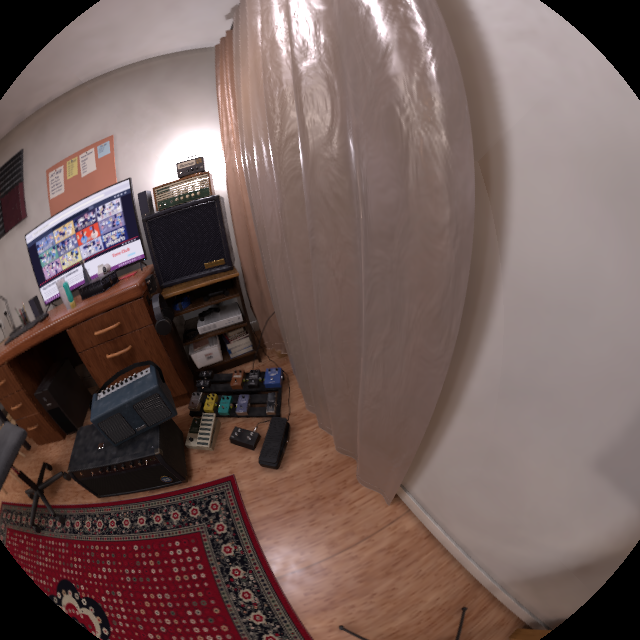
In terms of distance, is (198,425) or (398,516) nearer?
(398,516)

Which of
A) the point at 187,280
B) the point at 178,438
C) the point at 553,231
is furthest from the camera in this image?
the point at 187,280

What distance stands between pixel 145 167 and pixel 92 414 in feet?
4.87

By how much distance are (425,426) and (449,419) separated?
0.09 metres

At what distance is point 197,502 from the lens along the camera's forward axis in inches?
27.20

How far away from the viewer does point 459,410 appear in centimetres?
38.4

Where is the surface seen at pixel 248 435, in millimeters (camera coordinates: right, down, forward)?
(-342, 553, 992)

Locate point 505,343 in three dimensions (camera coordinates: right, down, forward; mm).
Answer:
(274, 35, 269)

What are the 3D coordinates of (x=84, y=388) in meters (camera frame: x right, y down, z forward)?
(-1.870, 0.544, 1.121)

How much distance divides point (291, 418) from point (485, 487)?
3.126 feet

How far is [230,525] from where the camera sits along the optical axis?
0.62 meters

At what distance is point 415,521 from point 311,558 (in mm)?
403

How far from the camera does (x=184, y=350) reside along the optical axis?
4.167ft

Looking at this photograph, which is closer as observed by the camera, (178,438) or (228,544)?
(228,544)

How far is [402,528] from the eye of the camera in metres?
0.58

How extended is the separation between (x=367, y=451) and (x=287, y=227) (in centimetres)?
66.2

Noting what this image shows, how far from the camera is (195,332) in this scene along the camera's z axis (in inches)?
54.02

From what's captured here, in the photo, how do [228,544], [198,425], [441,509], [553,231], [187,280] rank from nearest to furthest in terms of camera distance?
[553,231]
[441,509]
[228,544]
[198,425]
[187,280]

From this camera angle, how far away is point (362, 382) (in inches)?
19.31

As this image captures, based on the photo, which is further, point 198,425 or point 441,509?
point 198,425

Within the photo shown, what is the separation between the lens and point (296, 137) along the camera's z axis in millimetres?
423

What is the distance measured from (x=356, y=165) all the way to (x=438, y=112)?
0.558ft

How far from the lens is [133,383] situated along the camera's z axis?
28.97 inches
